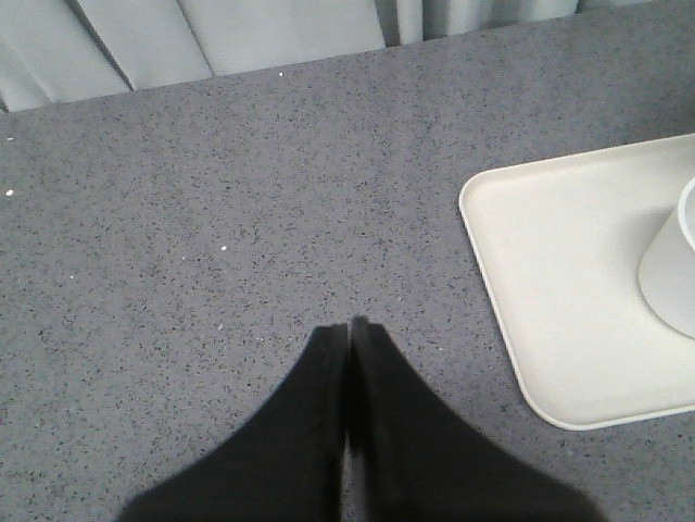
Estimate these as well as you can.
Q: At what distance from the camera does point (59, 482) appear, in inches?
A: Approx. 15 inches.
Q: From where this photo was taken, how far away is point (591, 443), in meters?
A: Approx. 0.35 meters.
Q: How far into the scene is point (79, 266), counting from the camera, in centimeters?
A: Approx. 47 centimeters.
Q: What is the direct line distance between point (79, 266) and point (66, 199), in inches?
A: Approx. 3 inches.
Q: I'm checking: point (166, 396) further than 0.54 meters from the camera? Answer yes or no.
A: No.
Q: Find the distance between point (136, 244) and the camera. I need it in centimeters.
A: Approx. 48 centimeters.
